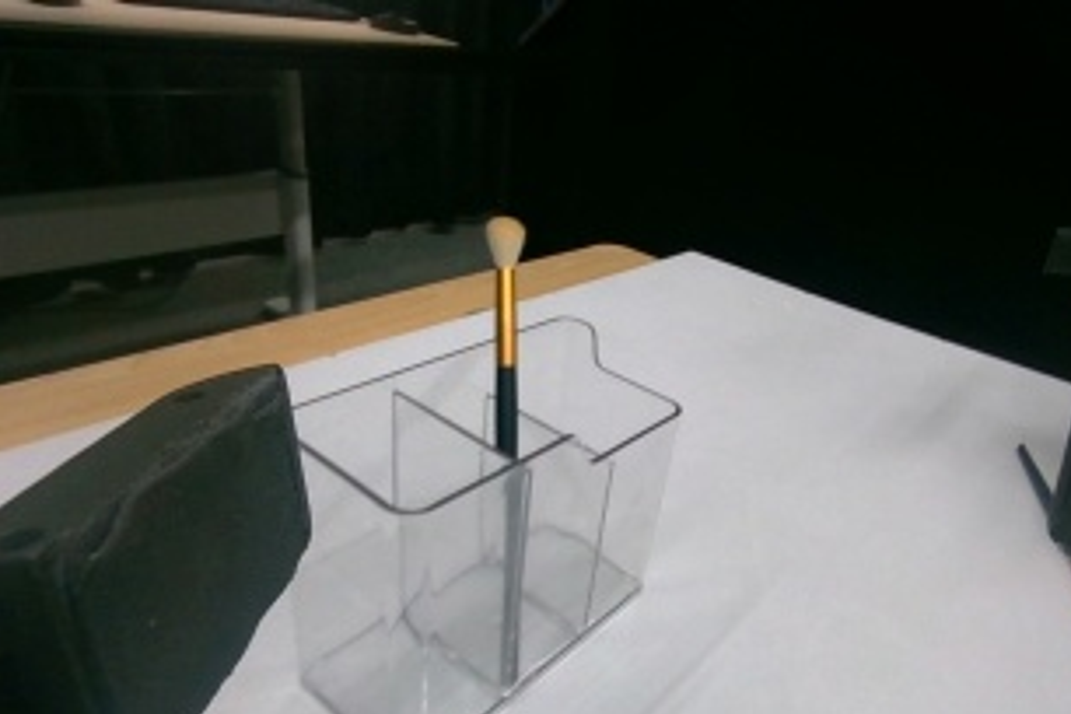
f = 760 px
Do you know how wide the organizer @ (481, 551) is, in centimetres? 14.5cm or so.
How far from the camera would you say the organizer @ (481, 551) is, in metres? Its depth is about 0.210m.
